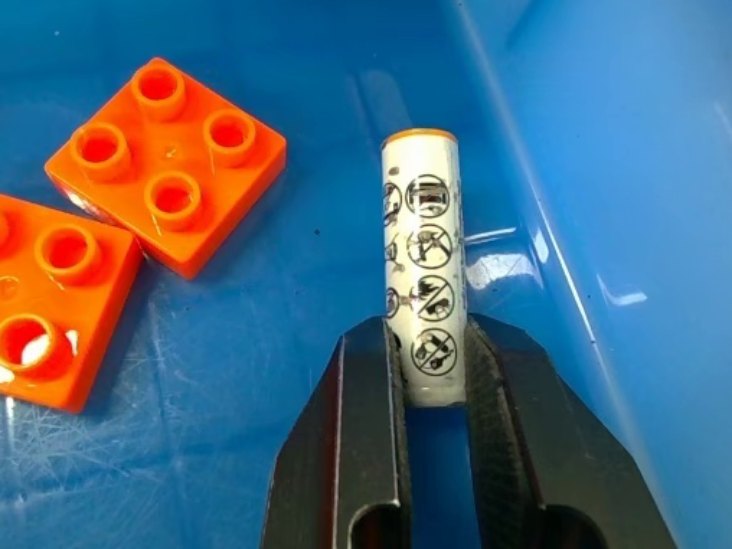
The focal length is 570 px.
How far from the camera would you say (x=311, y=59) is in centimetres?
13.2

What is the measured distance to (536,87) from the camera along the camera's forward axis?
0.110 m

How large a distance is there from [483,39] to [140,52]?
0.246 feet

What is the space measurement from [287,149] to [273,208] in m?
0.015

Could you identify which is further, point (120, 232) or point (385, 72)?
point (385, 72)

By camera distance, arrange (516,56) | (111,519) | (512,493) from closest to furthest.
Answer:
(512,493) < (111,519) < (516,56)

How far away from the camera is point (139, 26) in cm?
12.6

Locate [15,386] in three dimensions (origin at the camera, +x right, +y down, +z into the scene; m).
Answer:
(-0.055, 0.018, 0.086)

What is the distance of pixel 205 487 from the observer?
0.093 meters

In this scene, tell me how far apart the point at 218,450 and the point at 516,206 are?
0.076 metres

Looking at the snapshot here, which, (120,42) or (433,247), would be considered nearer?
(433,247)

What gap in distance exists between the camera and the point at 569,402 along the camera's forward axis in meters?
0.071

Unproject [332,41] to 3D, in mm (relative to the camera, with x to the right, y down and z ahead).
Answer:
(-8, -55, 134)

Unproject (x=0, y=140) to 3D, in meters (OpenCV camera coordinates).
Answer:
(-0.074, -0.027, 0.111)

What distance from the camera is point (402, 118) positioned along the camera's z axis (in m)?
0.128

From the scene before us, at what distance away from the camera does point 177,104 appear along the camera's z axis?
0.343 feet

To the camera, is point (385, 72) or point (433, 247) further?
point (385, 72)

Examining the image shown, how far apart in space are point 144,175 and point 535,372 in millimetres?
75

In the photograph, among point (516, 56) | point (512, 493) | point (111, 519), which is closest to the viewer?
point (512, 493)

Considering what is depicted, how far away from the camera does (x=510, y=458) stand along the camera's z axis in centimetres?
6.7

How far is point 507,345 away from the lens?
0.273 ft

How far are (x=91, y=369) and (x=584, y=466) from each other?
77mm

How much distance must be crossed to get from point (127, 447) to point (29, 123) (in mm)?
70
